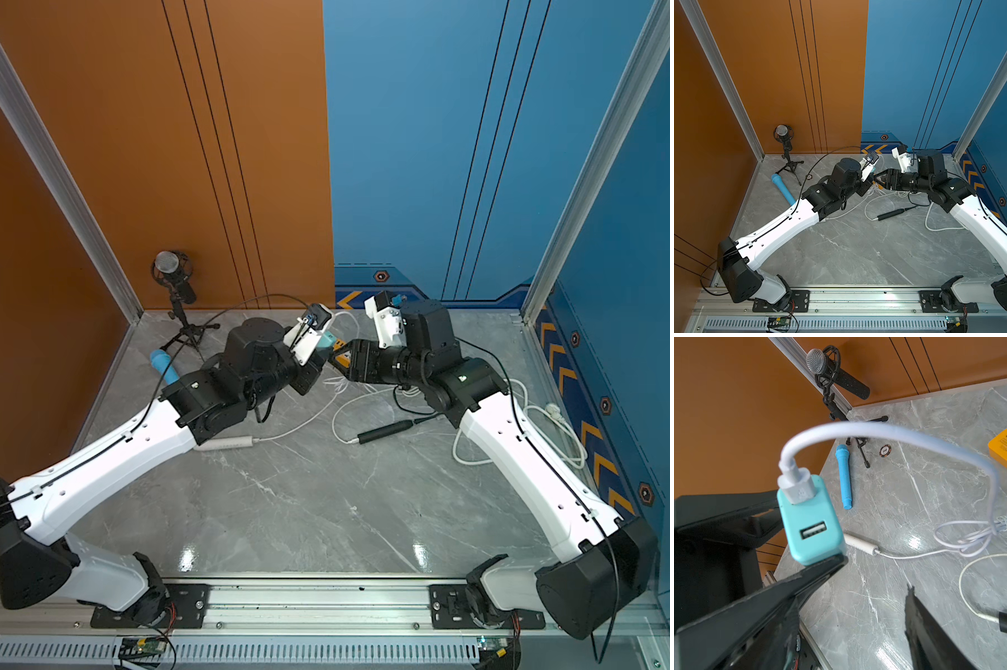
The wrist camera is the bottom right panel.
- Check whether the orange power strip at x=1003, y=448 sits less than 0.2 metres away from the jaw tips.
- nope
